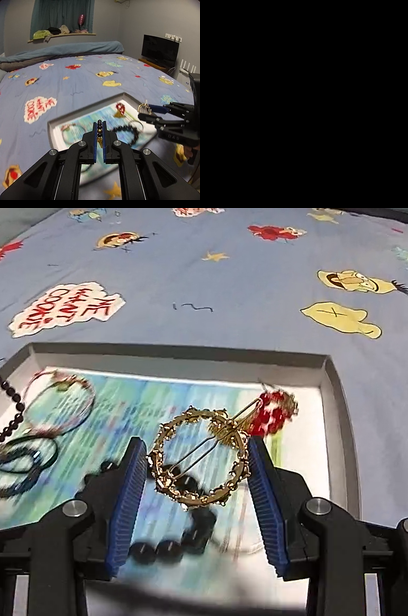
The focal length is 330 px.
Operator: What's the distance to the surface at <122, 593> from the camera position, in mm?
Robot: 159 mm
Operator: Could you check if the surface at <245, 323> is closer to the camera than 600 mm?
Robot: Yes
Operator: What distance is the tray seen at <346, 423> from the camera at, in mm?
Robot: 198 mm
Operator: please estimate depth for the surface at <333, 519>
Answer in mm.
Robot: 77 mm
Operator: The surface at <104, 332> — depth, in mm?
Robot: 357 mm
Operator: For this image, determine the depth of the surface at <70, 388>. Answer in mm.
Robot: 290 mm
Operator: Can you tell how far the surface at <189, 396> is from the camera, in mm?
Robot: 275 mm
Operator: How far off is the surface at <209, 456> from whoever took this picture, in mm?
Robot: 230 mm
